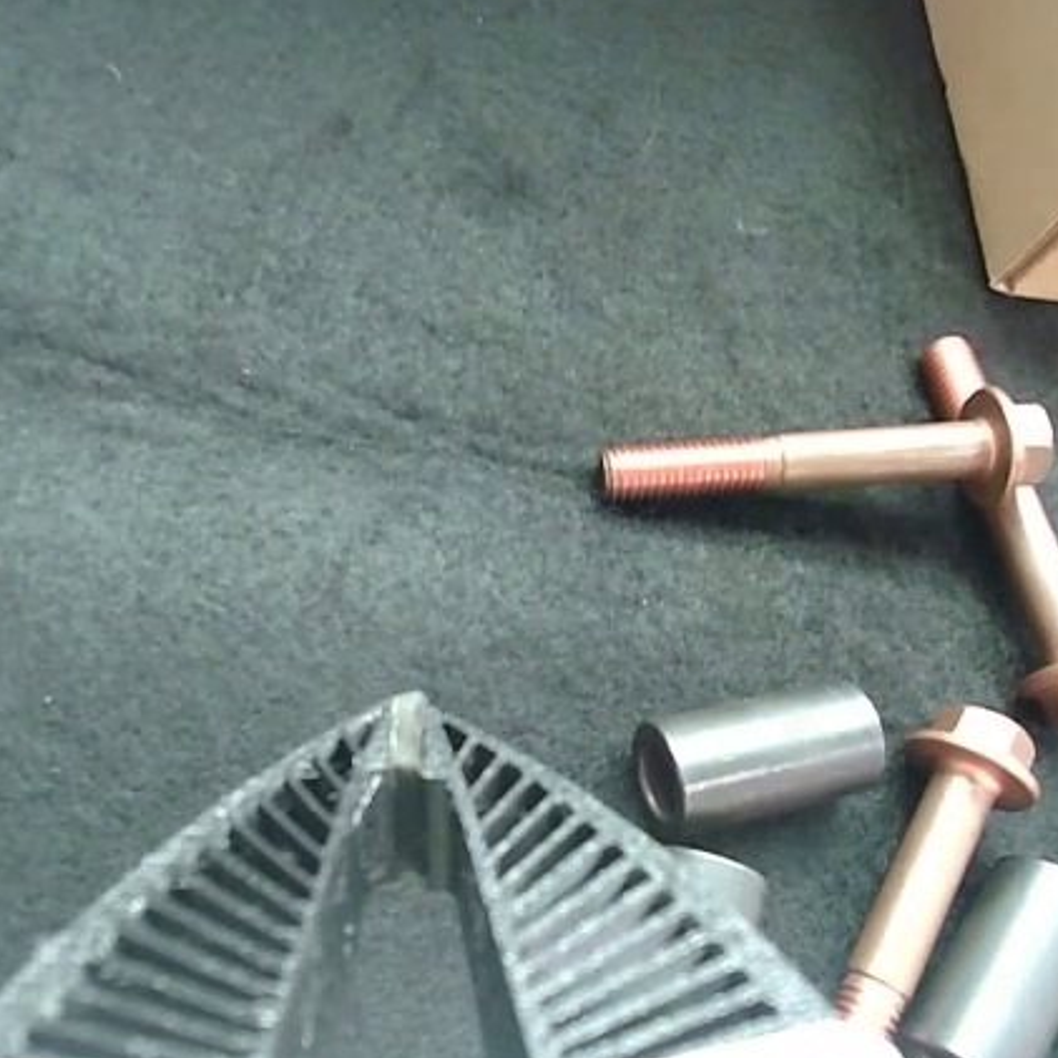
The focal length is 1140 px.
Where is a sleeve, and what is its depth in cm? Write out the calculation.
Pixel: (760, 752)
Endpoints: (640, 782), (884, 733)
Span in the image = sqrt((884 - 640)**2 + (782 - 733)**2) = 249 px
Actual span ~ 3.7 cm
Distance from the camera = focal length * actual span / span in the image = 1140 * 3.7 / 249 = 16.9 cm
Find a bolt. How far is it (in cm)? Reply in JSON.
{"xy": [938, 840], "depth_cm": 17.1}
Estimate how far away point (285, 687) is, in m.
0.164
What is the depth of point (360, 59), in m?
0.205
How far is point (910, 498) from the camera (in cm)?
20.2
